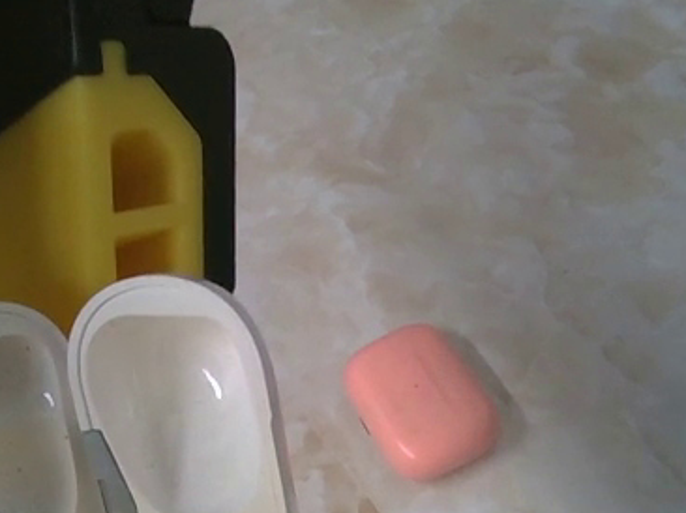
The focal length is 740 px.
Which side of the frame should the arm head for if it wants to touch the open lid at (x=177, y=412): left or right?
left
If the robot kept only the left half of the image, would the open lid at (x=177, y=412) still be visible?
yes
